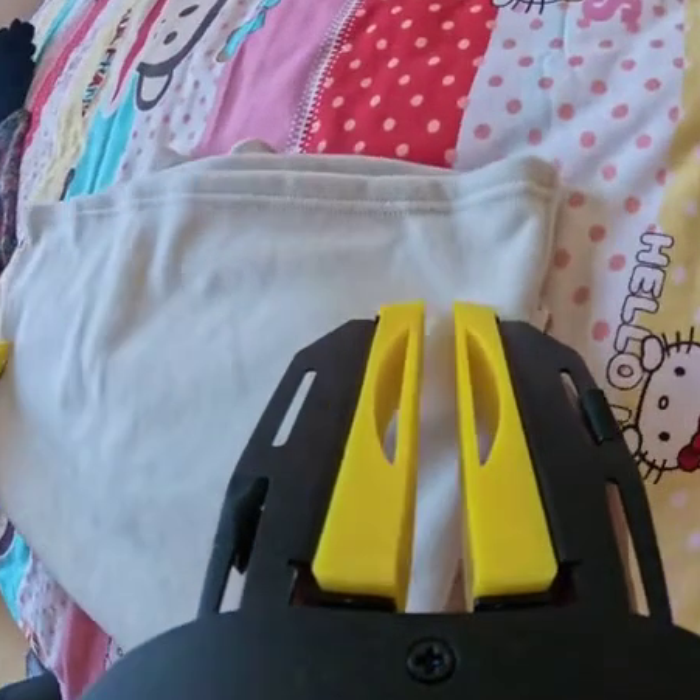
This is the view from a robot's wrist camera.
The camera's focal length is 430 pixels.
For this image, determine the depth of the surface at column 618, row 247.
Maybe 6.0 in.
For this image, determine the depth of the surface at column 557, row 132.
Maybe 6.7 in.
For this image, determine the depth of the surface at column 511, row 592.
Maybe 2.3 in.
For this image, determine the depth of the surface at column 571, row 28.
Maybe 6.6 in.
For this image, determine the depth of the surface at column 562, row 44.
Maybe 6.7 in.
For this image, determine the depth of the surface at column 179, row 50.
Maybe 13.2 in.
